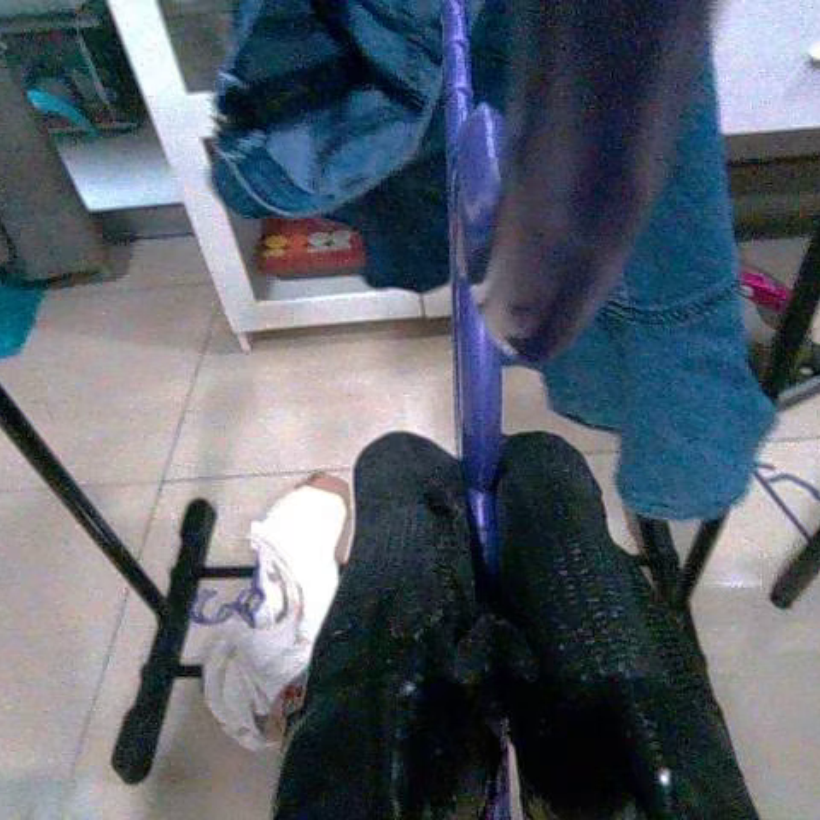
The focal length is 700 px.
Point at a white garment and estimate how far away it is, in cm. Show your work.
Pixel: (257, 656)
Edges: (234, 738), (314, 487)
Size in the image = sqrt((314 - 234)^2 + (738 - 487)^2) = 263 px
Real size: about 31.9 cm
Depth = focal length * real size / size in the image = 700 * 31.9 / 263 = 84.9 cm
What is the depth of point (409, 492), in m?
0.082
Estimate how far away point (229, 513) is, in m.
1.022
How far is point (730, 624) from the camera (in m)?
0.841
